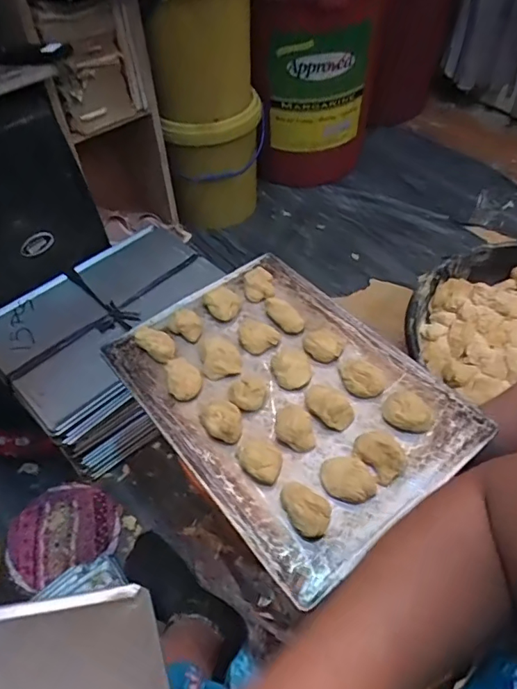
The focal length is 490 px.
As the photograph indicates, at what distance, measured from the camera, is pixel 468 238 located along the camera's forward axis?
53.02 inches

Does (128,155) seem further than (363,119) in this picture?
No

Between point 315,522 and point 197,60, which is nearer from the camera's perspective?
point 315,522

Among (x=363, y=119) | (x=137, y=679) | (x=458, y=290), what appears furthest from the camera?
(x=363, y=119)

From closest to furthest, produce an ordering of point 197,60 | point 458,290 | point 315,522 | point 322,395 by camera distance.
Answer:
point 315,522 < point 322,395 < point 458,290 < point 197,60

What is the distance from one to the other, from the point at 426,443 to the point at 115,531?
0.57 metres

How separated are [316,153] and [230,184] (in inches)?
11.52

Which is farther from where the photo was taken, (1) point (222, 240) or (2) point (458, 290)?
(1) point (222, 240)

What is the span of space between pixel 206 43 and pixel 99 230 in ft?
1.55

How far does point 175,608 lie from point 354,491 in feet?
1.13

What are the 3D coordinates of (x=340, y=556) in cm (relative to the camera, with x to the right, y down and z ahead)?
(8.7, 22.4, 51.4)

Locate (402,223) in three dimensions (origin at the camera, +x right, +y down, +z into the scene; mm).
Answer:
(413, -346, 1395)

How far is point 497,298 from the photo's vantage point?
1.00 meters

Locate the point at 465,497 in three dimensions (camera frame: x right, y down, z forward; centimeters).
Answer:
(13.7, 10.2, 32.2)

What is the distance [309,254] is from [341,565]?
2.992 ft

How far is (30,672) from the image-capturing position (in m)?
0.38

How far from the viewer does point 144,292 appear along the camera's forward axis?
1.01 m

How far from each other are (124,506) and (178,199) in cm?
84.2

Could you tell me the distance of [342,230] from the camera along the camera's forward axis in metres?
1.36

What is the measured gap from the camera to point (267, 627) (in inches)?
29.97

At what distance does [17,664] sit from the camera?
1.245 ft

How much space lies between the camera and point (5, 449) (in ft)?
3.06

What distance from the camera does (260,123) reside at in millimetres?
1333
